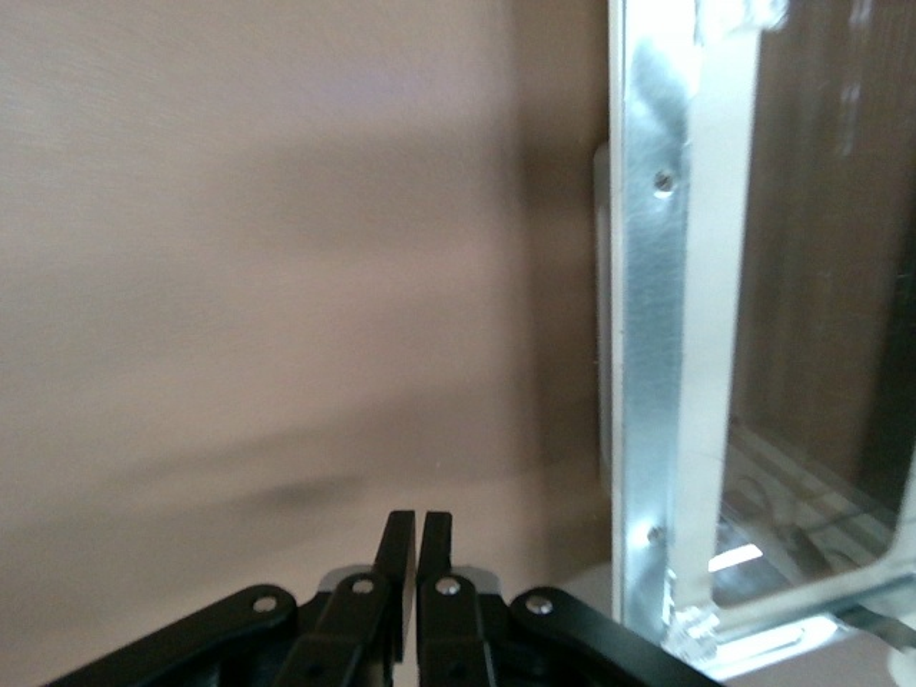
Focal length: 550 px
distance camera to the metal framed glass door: 213 millimeters
